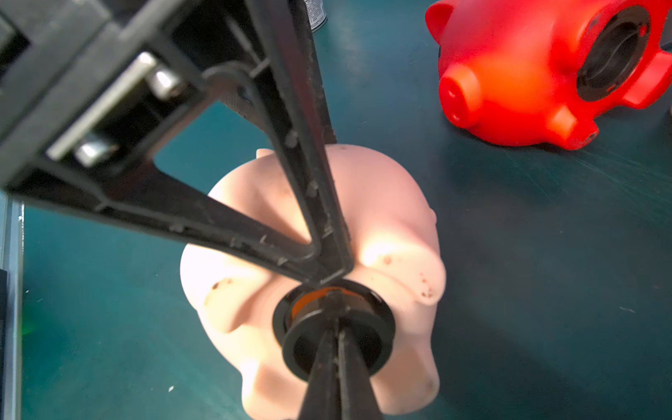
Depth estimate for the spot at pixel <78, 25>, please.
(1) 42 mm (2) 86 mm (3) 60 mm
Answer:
(1) 42 mm
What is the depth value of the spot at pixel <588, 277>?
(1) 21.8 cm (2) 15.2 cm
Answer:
(2) 15.2 cm
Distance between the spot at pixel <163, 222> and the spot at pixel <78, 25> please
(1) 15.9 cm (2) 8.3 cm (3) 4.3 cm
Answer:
(3) 4.3 cm
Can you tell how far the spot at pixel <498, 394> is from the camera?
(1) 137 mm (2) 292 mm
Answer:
(1) 137 mm
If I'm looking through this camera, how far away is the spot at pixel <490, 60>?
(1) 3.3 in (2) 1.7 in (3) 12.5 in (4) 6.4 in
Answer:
(4) 6.4 in
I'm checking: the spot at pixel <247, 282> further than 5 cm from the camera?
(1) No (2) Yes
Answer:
(2) Yes
